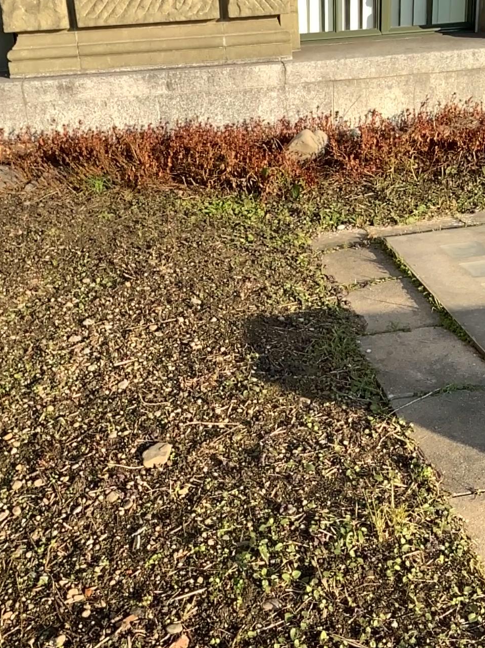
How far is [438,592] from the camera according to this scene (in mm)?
1798

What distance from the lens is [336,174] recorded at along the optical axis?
191 inches

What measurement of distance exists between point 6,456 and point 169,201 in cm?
259

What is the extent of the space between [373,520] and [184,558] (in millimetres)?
487

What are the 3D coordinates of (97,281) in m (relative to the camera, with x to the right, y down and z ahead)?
(-0.65, -0.19, 3.62)

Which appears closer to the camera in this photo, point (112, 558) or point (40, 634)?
point (40, 634)

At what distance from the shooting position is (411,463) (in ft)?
7.45

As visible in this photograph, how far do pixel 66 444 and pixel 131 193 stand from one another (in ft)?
8.75

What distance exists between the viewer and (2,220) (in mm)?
4466

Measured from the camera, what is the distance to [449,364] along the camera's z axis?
9.10 feet

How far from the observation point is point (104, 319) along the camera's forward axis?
10.7 ft

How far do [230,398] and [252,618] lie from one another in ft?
3.22

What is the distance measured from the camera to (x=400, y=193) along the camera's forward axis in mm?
4658

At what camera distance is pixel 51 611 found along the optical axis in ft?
5.88

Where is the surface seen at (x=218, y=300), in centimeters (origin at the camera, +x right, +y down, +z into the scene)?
(-10, -10, 339)

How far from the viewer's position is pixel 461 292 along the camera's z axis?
331 cm

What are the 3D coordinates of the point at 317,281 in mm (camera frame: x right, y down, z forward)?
(332, -190, 3584)

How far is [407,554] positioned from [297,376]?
949mm

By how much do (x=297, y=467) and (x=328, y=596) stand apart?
20.4 inches
